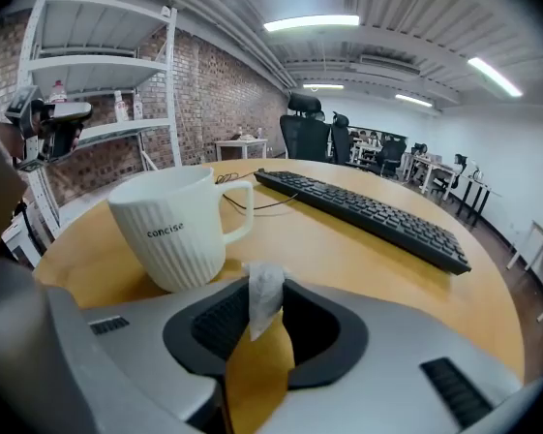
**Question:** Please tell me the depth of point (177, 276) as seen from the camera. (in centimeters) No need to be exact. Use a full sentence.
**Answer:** The estimated depth of point (177, 276) from the camera is 11 cm.

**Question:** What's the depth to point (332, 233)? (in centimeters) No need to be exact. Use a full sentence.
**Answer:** Point (332, 233) sits 20 cm from the camera.

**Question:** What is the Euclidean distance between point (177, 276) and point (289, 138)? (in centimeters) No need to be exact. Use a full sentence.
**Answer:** Point (177, 276) and point (289, 138) sit about 116 cm from each other.

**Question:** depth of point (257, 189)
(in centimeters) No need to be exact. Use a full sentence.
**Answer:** The distance between the lens and point (257, 189) is 34 cm.

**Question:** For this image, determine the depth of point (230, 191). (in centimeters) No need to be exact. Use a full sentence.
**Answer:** Along the camera's viewing axis, point (230, 191) is 33 cm out.

